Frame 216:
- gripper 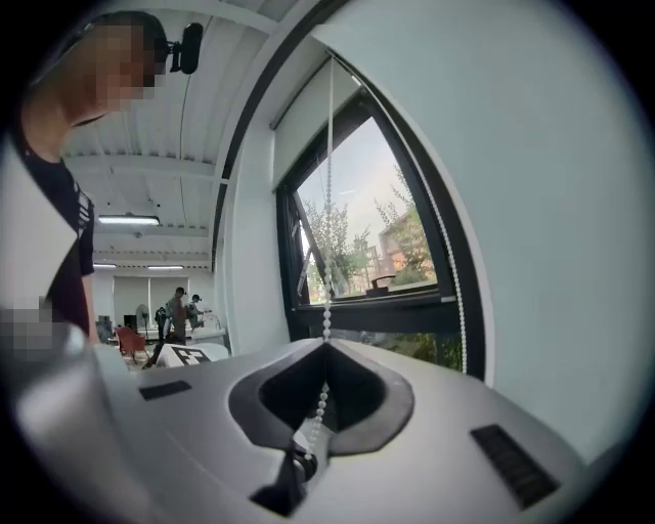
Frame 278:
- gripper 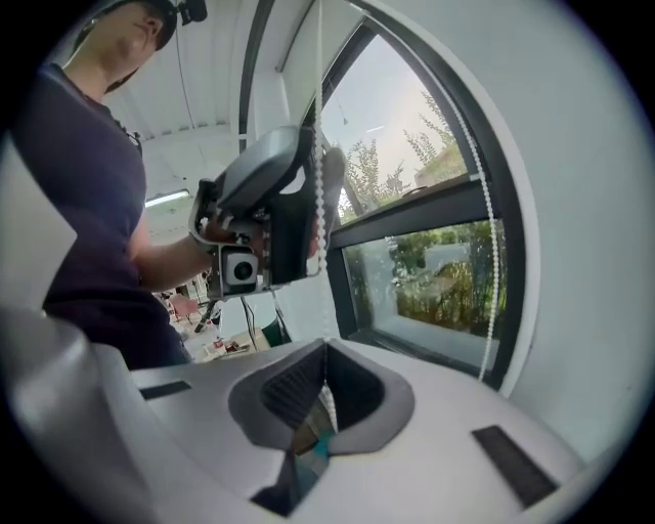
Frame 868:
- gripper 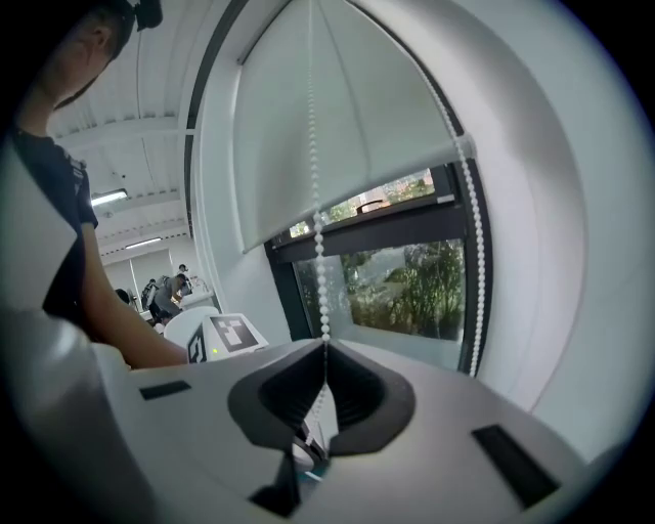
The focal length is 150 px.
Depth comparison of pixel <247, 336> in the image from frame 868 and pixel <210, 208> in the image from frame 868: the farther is pixel <210, 208> in the image from frame 868.
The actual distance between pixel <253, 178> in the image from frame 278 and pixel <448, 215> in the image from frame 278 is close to thirty-nine centimetres.
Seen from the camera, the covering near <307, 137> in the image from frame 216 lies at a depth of sixty-two centimetres.
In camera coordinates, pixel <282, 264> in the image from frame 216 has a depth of eighty-one centimetres.
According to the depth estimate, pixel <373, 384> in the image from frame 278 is six centimetres from the camera.
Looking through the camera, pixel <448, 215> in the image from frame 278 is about thirty centimetres away.
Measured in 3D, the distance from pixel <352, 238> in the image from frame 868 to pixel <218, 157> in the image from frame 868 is seventy-three centimetres.
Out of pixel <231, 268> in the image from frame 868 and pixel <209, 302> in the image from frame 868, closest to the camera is pixel <231, 268> in the image from frame 868.
